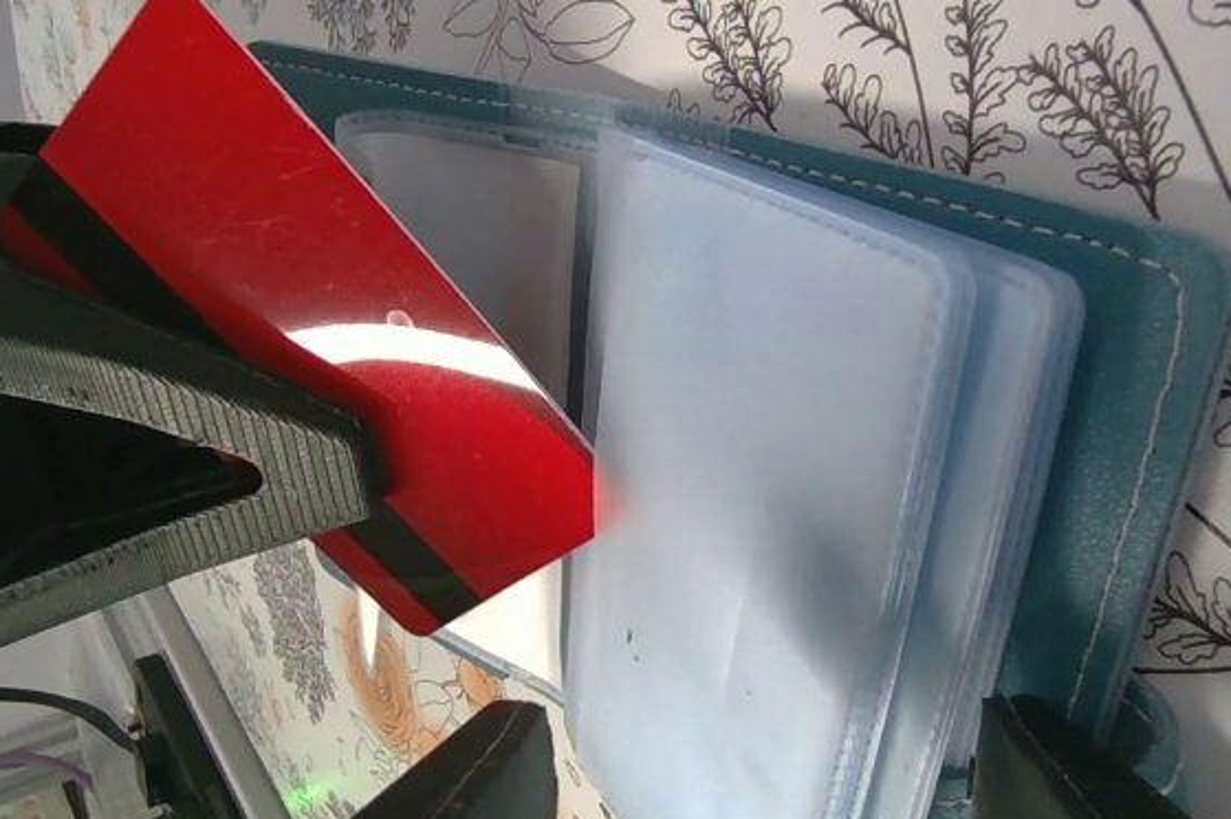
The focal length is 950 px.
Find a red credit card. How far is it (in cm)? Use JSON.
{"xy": [192, 208], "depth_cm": 12.2}
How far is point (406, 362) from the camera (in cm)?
12.8
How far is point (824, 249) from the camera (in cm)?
9.1
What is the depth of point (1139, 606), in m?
0.09
